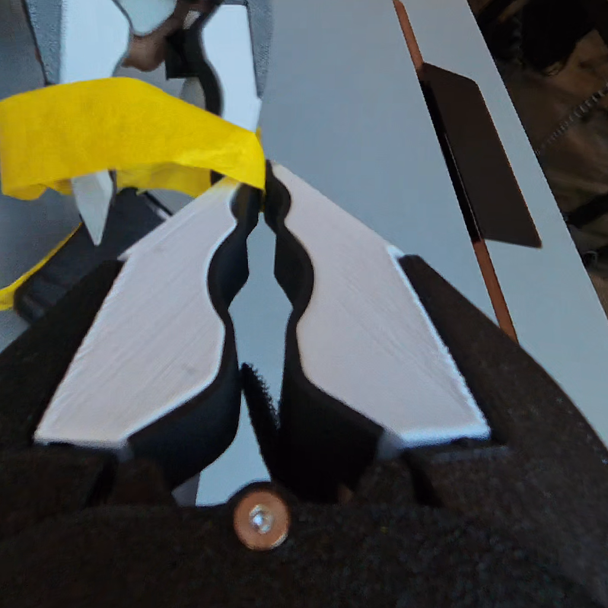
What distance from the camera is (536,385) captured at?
3.01 inches

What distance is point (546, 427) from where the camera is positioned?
0.235 ft

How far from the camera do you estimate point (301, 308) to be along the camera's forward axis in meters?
0.099

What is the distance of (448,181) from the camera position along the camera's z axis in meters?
0.515

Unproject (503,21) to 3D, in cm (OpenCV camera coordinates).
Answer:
(104.5, -149.2, 235.5)

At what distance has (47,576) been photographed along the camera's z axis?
51 millimetres

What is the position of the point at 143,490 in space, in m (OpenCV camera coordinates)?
(-0.020, 0.021, 0.061)

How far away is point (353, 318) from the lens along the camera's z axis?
84 mm

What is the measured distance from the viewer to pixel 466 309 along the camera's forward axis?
8.8 cm

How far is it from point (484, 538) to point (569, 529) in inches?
0.49

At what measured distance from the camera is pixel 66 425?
0.067m

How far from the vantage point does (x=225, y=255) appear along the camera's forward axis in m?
0.098

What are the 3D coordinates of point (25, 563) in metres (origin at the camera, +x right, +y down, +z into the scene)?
(-0.028, 0.025, 0.052)
